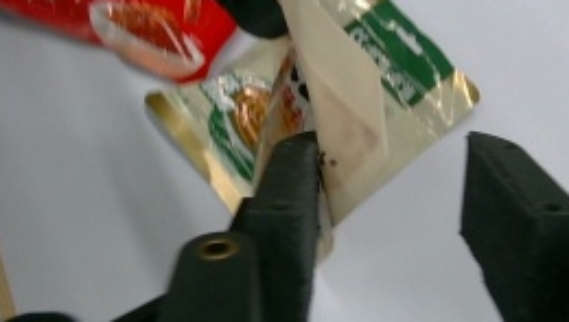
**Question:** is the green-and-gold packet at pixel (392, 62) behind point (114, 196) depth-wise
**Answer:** yes

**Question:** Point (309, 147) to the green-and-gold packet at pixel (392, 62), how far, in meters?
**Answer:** 0.239 meters

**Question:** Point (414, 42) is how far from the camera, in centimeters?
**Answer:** 31.7 centimeters

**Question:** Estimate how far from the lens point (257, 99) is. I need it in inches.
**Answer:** 11.1 inches

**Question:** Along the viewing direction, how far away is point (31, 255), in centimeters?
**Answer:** 24.7 centimeters

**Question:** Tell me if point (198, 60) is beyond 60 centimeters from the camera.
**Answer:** no

